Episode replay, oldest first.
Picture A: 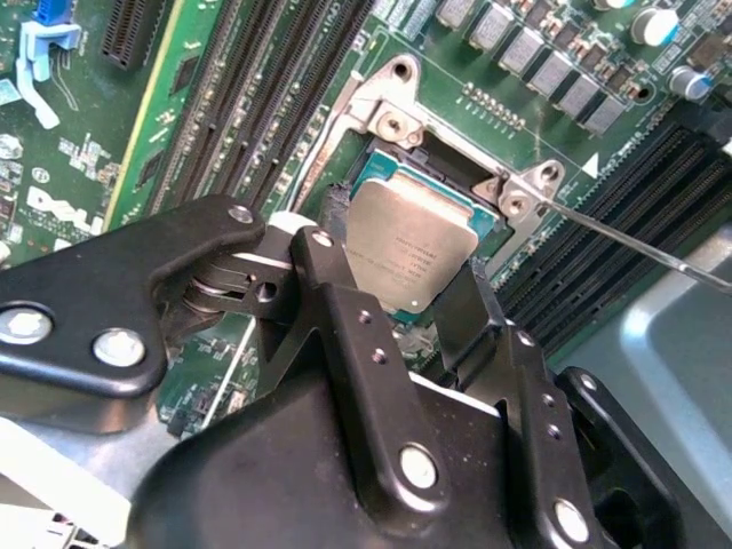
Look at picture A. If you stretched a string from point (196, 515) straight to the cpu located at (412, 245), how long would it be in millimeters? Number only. 108
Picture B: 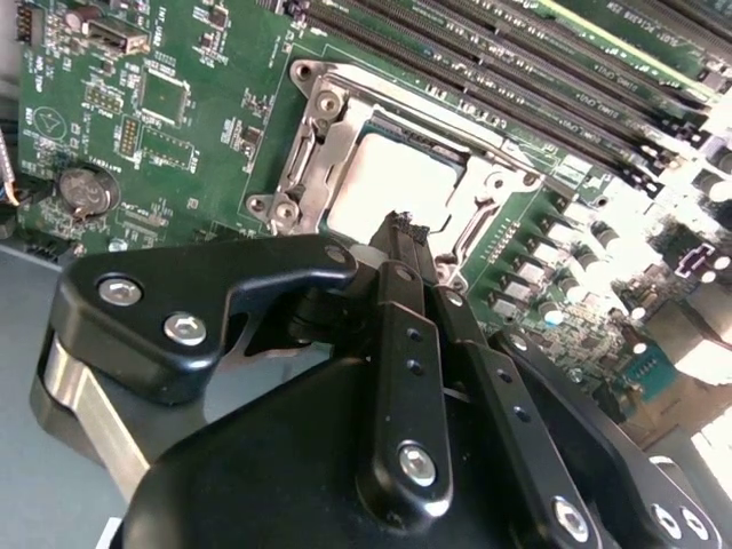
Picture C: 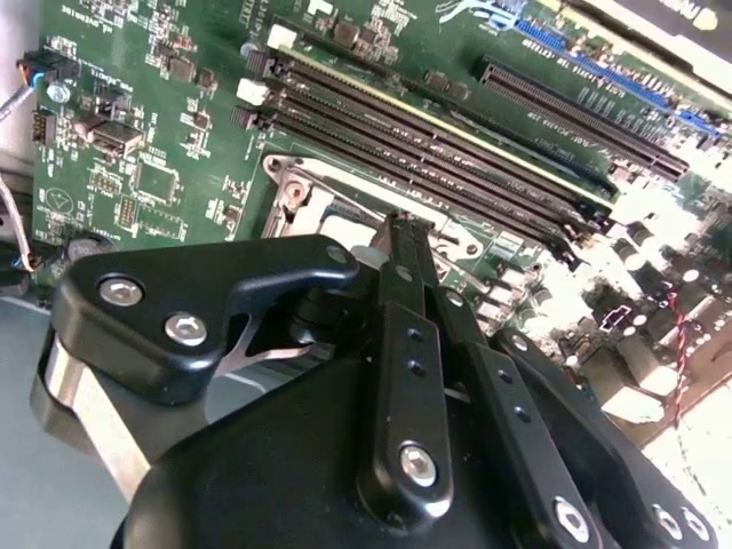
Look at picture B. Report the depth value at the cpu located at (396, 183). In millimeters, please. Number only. 171
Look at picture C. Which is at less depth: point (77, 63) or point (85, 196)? point (77, 63)
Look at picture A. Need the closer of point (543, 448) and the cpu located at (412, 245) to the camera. point (543, 448)
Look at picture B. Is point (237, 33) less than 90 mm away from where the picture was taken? No.
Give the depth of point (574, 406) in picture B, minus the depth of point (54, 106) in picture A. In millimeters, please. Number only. -32
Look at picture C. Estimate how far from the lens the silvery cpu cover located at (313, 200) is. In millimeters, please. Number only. 188
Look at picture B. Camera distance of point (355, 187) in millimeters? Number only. 173
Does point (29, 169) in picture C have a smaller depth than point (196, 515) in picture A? No.
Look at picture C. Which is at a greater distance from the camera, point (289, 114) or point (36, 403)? point (289, 114)
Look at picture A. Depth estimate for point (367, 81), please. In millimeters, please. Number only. 126
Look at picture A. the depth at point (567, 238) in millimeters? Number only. 152
